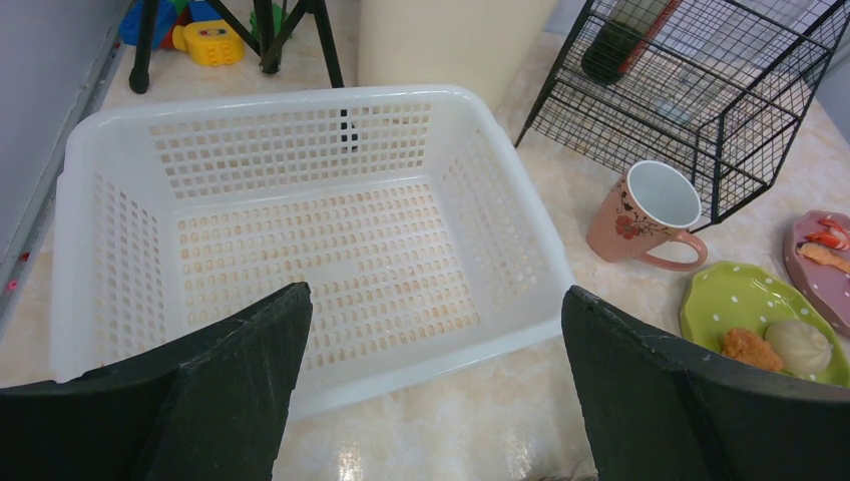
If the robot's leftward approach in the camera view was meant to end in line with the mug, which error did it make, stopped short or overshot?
Overshot.
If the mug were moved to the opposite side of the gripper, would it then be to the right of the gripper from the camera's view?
No.
